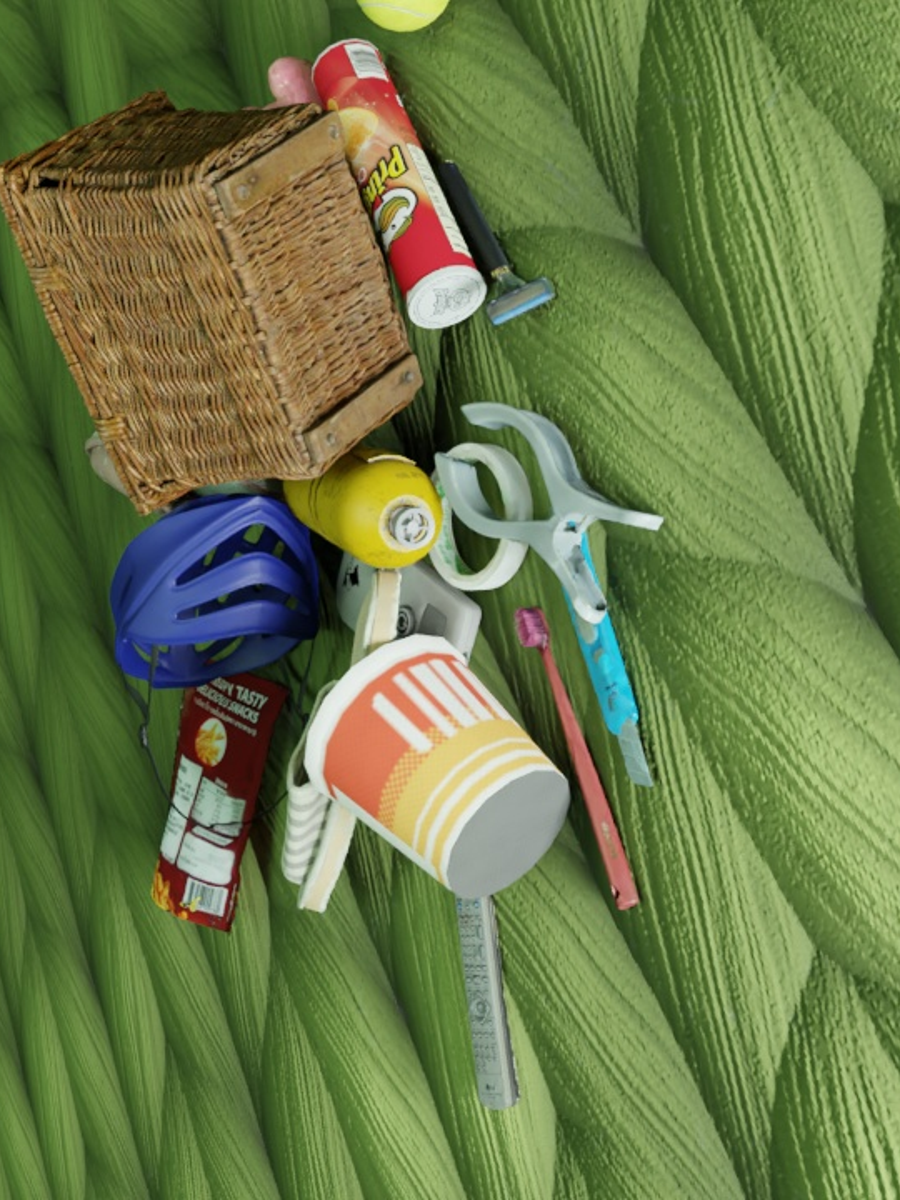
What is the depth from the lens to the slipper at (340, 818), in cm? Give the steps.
Opposite edges: (392, 569), (312, 911)
Actual size across the view: about 23.6 cm
Apparent size = sqrt((392 - 312)^2 + (911 - 569)^2) = 351 px
Focal length: about 1530 px
Depth = focal length * actual size / apparent size = 1530 * 23.6 / 351 = 102.9 cm
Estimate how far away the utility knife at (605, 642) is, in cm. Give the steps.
Opposite edges: (578, 542), (646, 788)
Actual size across the view: about 14.7 cm
Apparent size = sqrt((646 - 578)^2 + (788 - 542)^2) = 255 px
Depth = focal length * actual size / apparent size = 1530 * 14.7 / 255 = 88.2 cm
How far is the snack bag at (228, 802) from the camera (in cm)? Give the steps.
Opposite edges: (244, 673), (186, 920)
Actual size across the view: about 20.7 cm
Apparent size = sqrt((244 - 186)^2 + (920 - 673)^2) = 254 px
Depth = focal length * actual size / apparent size = 1530 * 20.7 / 254 = 124.7 cm
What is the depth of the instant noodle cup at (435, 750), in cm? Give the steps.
Opposite edges: (343, 674), (534, 866)
Actual size across the view: about 16.4 cm
Apparent size = sqrt((534 - 343)^2 + (866 - 674)^2) = 271 px
Depth = focal length * actual size / apparent size = 1530 * 16.4 / 271 = 92.6 cm
